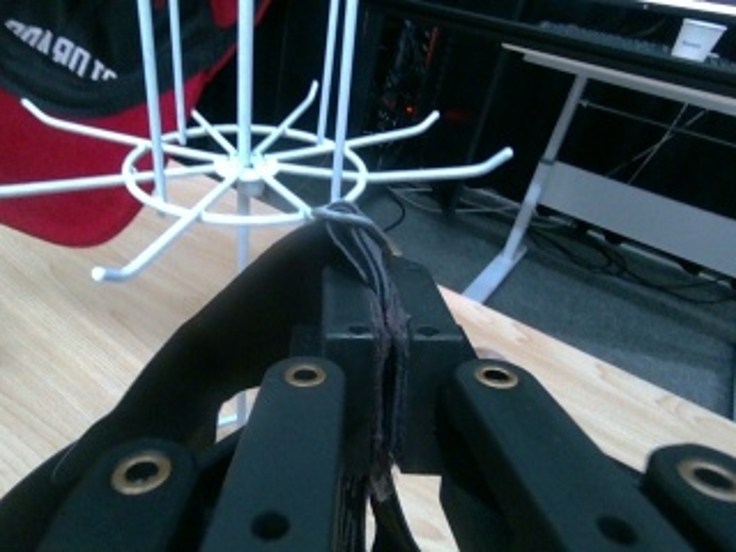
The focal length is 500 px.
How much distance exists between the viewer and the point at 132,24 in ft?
0.950

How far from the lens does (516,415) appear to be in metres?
0.065

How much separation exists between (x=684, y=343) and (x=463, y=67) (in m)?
1.121

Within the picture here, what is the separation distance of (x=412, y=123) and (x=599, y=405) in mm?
1728

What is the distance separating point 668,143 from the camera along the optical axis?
1.606m

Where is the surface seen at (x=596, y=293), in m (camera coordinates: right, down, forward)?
(0.755, 0.058, 1.735)

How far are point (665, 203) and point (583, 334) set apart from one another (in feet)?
1.400

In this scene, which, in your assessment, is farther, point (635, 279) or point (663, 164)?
point (635, 279)

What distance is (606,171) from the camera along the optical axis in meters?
1.702

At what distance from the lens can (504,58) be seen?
1.413 metres

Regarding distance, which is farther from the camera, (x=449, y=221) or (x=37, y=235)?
(x=449, y=221)

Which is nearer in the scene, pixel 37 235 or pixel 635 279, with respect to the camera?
pixel 37 235

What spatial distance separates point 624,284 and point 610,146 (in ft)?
1.583

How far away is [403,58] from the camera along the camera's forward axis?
1.871 metres

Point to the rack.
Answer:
(238,173)

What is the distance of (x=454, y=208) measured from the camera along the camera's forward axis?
66.75 inches

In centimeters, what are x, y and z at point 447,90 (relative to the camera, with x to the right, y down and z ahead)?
(29.3, -69.4, 190.6)

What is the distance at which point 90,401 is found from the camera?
0.330 metres
